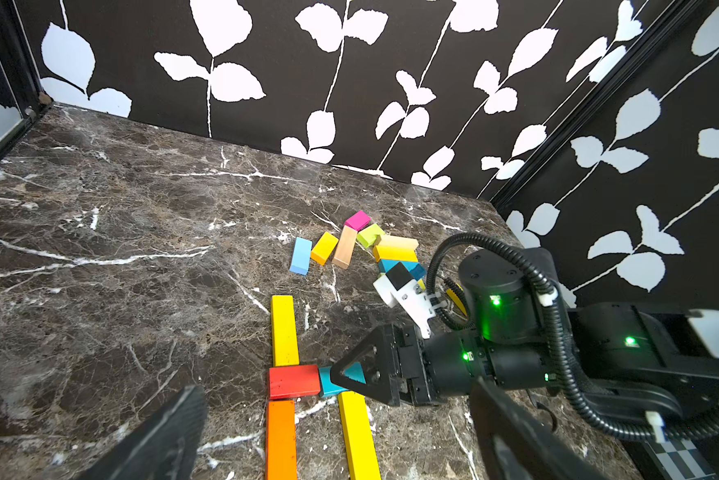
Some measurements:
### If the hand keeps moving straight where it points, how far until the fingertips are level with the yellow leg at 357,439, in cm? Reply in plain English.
The approach-axis offset between the TCP and the yellow leg at 357,439 is 11.8 cm.

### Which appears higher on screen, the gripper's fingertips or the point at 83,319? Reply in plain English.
The point at 83,319 is higher in the picture.

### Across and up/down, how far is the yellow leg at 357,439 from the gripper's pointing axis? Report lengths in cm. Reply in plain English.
To line the gripper up with the yellow leg at 357,439 in its own frame, it should move 2.7 cm right and 23.9 cm down.

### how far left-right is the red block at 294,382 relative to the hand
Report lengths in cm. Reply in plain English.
Lining my fingers up with the red block at 294,382 takes a sideways move of 4.6 cm left.

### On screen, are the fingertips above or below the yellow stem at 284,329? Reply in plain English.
The fingertips appear below the yellow stem at 284,329 in the picture.

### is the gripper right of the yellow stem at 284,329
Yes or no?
Yes.

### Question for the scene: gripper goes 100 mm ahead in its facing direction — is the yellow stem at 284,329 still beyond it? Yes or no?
Yes.

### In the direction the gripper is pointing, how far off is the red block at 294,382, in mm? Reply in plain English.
The forward offset of the red block at 294,382 from the gripper's fingertips along the gripper's axis is 154 mm.

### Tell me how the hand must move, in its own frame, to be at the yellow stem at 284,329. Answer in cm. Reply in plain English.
Using the gripper's own axes, the move from the fingertips to the yellow stem at 284,329 is 6.4 cm left, 17.3 cm down and 20.8 cm forward.

